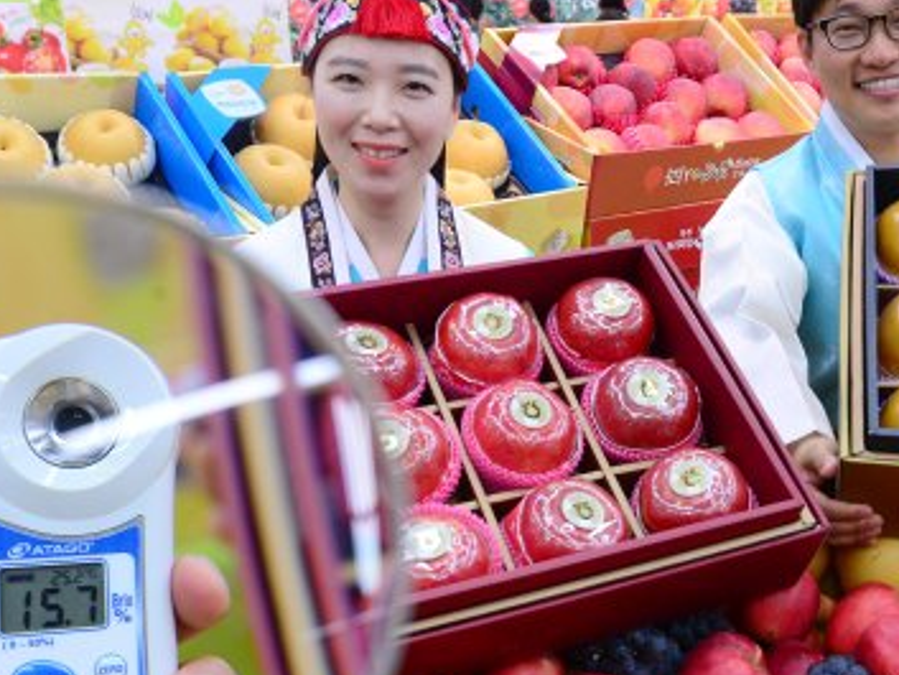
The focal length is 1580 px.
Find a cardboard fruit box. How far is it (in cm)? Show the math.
Location: (643, 556)
Opposite edges: (505, 266), (663, 617)
Span in the image = √((663 − 505)² + (617 − 266)²) = 385 px
Real span ≈ 28.9 cm
Depth = focal length × real span ÷ span in the image = 1580 × 28.9 ÷ 385 = 118.6 cm
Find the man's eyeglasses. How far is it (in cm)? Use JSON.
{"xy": [864, 24], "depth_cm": 178.5}
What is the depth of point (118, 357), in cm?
77.8
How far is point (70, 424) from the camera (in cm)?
80.9
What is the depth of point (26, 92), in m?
2.439
